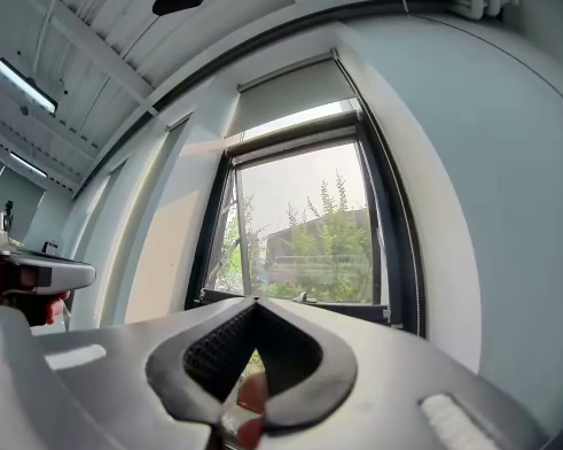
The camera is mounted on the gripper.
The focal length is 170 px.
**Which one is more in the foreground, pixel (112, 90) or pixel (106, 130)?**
Pixel (112, 90).

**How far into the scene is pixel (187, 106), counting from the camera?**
Around 47.8 inches.

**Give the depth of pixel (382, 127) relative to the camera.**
Around 21.2 inches.

